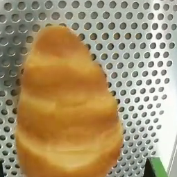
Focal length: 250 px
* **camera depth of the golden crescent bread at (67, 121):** 13.0 cm
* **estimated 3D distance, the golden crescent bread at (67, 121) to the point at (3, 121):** 6.1 cm
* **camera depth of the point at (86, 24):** 15.8 cm
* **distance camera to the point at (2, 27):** 14.3 cm
